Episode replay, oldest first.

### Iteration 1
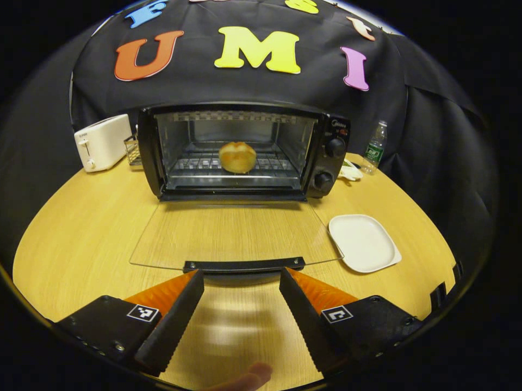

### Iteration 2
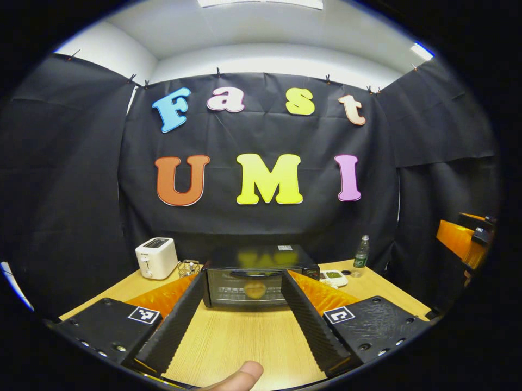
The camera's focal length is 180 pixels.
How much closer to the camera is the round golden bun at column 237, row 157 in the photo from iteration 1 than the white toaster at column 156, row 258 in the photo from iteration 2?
9.5 in.
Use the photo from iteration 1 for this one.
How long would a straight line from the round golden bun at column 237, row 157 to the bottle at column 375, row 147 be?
Roughly 17.0 in.
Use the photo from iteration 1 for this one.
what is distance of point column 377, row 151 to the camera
Roughly 17.2 in.
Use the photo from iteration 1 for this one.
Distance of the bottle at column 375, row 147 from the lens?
Roughly 17.0 in.
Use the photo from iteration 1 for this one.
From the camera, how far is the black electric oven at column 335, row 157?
Roughly 10.4 in.
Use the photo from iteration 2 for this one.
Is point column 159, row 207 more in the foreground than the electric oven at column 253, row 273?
No.
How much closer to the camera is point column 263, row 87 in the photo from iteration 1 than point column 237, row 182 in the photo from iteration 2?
12.9 in.
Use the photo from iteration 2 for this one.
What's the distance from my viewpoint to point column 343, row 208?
Roughly 34.5 in.
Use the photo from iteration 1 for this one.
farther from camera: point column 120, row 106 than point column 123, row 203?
Yes.
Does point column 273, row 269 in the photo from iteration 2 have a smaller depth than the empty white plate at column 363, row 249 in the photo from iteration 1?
No.
